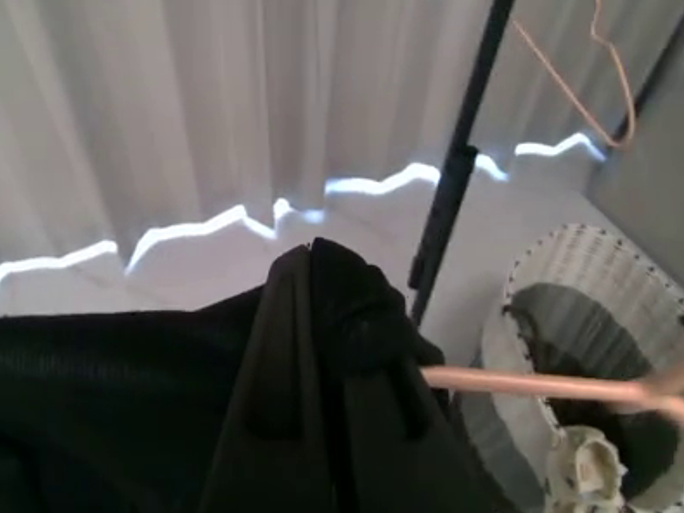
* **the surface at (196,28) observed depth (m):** 1.23
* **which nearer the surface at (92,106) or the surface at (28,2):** surface at (28,2)
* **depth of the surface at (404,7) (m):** 1.39
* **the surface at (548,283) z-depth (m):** 1.20
